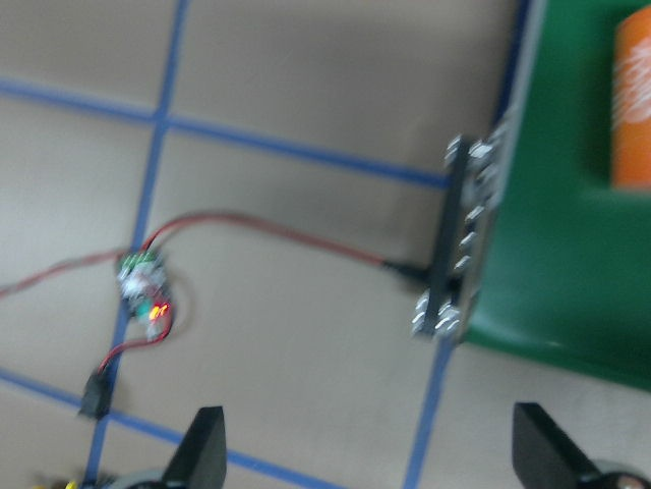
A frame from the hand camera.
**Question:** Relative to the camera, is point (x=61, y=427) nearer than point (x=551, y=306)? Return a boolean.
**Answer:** False

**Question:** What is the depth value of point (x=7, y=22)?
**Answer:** Approximately 0.379 meters

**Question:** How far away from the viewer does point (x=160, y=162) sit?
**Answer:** Approximately 0.358 meters

